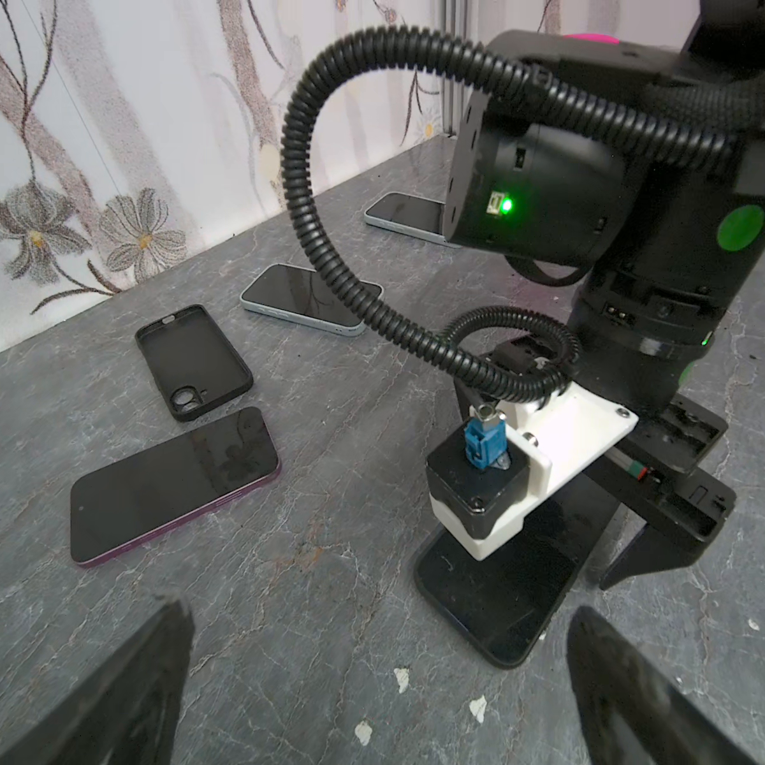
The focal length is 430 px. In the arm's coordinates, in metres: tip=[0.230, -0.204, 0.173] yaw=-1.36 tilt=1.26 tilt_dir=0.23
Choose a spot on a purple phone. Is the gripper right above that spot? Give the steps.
Purple phone: pixel (173, 486)
Where the gripper would land: (404, 745)
Offset right in the picture: about -0.162 m
Offset up in the picture: about 0.143 m
Picture right, in the arm's axes = (cos(yaw), sin(yaw)) = (cos(-1.36), sin(-1.36)) = (0.209, -0.978)
Picture up, in the arm's axes = (-sin(yaw), cos(yaw)) = (0.978, 0.209)
Move = offset right * picture right + offset up * picture up = -0.162 * (0.209, -0.978) + 0.143 * (0.978, 0.209) = (0.106, 0.188) m
Target = tip + move = (0.230, -0.204) + (0.106, 0.188) = (0.336, -0.016) m
Length of the move = sqrt(0.106^2 + 0.188^2) = 0.216 m
Lined up (within 0.02 m)? 0.216 >= 0.02, so no
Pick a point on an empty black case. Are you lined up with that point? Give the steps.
Empty black case: pixel (192, 361)
Where the gripper would land: (404, 745)
Offset right in the picture: about -0.189 m
Offset up in the picture: about 0.278 m
Picture right, in the arm's axes = (cos(yaw), sin(yaw)) = (cos(-1.36), sin(-1.36)) = (0.209, -0.978)
Picture up, in the arm's axes = (-sin(yaw), cos(yaw)) = (0.978, 0.209)
Move = offset right * picture right + offset up * picture up = -0.189 * (0.209, -0.978) + 0.278 * (0.978, 0.209) = (0.232, 0.243) m
Target = tip + move = (0.230, -0.204) + (0.232, 0.243) = (0.462, 0.039) m
Length of the move = sqrt(0.232^2 + 0.243^2) = 0.336 m
Lined up (within 0.02 m)? 0.336 >= 0.02, so no
